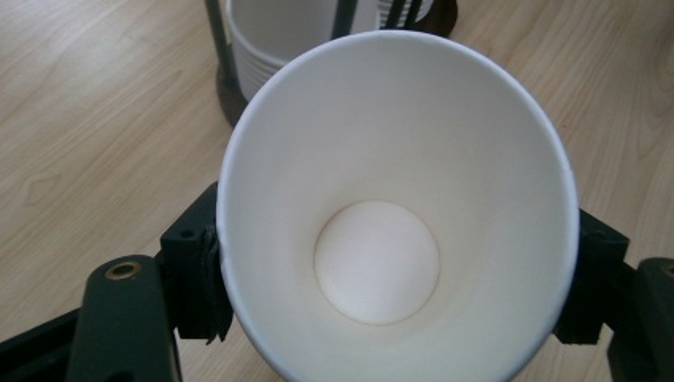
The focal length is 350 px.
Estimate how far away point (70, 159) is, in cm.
18.8
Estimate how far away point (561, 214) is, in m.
0.070
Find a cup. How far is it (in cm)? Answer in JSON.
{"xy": [398, 215], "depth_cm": 13.5}
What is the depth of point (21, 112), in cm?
19.6
